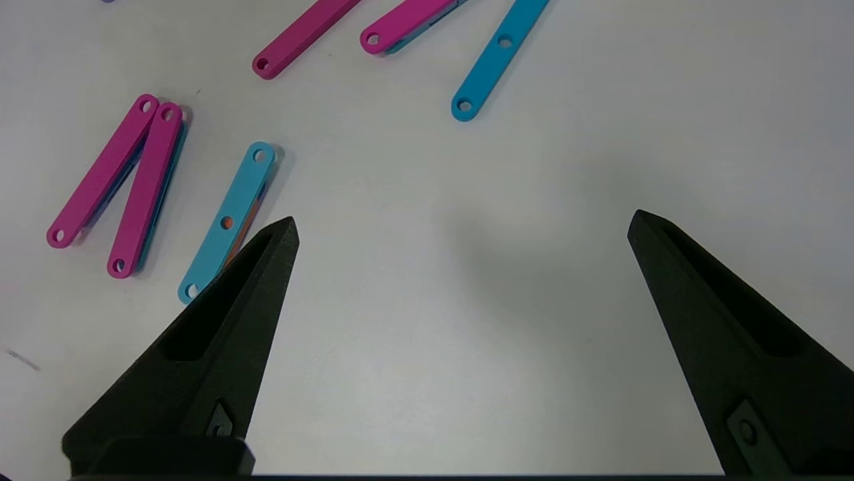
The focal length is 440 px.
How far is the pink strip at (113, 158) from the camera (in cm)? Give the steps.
True size ≈ 12.9 cm
Endpoints: (54, 247), (155, 97)
Size in the image = sqrt((155 - 54)^2 + (247 - 97)^2) = 181 px
Distance = focal length * true size / size in the image = 440 * 12.9 / 181 = 31.4 cm
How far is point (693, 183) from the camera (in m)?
0.257
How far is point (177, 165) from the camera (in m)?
0.315
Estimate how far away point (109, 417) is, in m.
0.066
